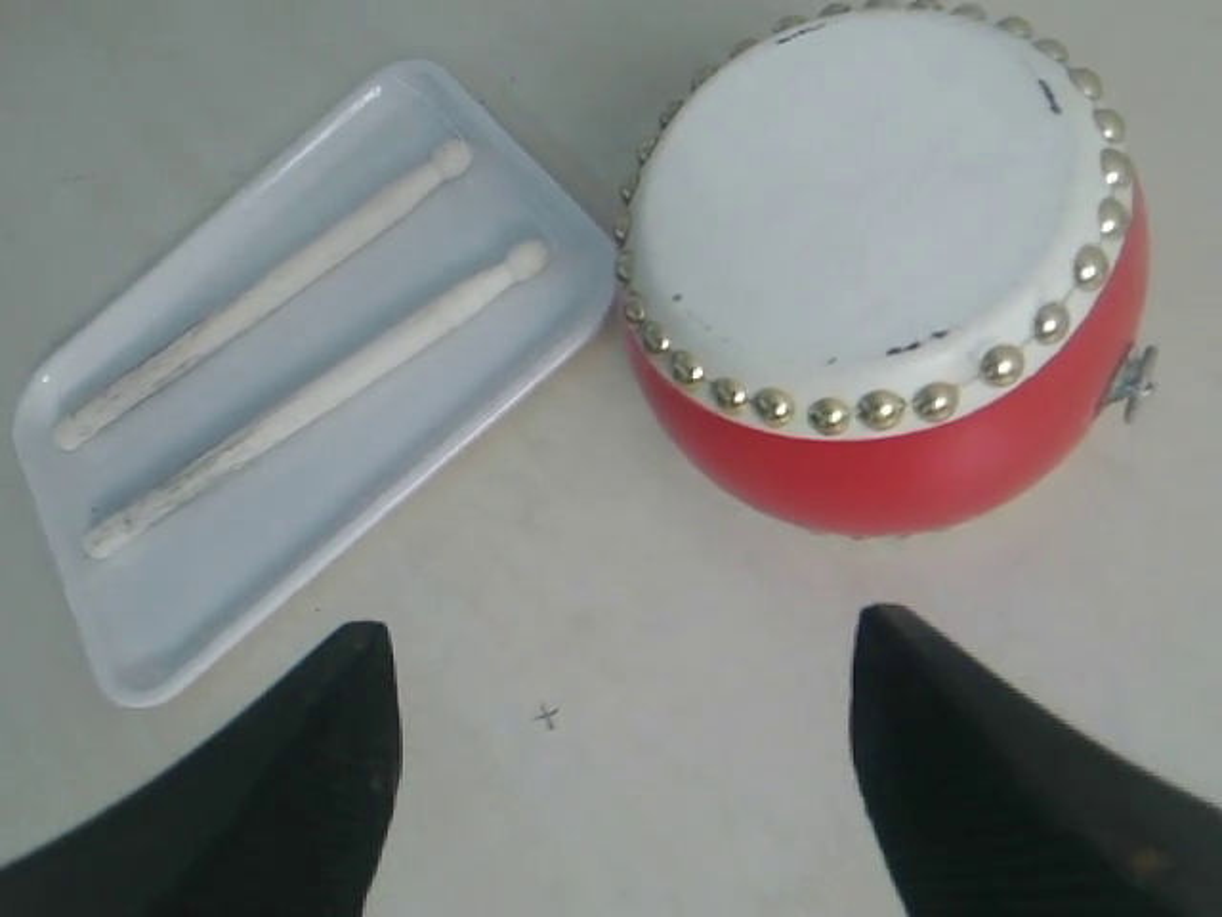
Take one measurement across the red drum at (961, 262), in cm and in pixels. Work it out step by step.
True size ≈ 12.3 cm
Endpoints: (624, 290), (1147, 248)
Size in the image = √((1147 - 624)² + (290 - 248)²) = 525 px
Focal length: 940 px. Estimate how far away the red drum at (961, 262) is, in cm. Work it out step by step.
Depth = focal length × true size / size in the image = 940 × 12.3 / 525 = 22.0 cm
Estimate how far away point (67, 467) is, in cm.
42.9
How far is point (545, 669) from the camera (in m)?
0.316
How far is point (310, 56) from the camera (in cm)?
47.6
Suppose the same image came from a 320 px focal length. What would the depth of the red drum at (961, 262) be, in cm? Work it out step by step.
Depth = focal length × true size / size in the image = 320 × 12.3 / 525 = 7.5 cm
